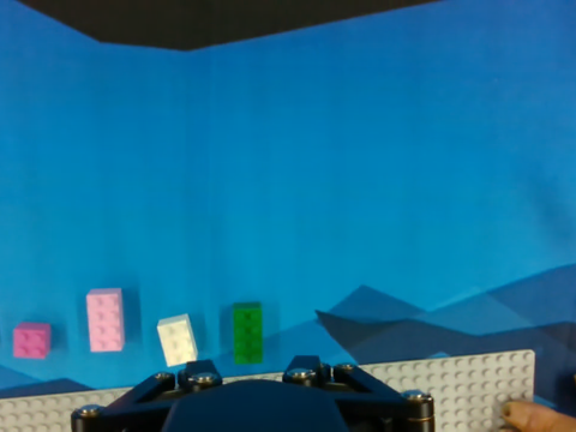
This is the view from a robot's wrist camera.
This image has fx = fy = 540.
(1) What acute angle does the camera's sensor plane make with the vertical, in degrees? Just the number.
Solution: 78
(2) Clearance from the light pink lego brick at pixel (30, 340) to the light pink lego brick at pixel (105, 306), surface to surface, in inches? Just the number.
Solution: 0.9
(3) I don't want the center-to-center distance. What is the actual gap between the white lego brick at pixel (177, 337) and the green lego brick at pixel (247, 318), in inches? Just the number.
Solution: 0.8
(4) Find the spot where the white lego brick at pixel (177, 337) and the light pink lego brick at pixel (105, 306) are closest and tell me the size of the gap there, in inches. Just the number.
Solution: 0.7
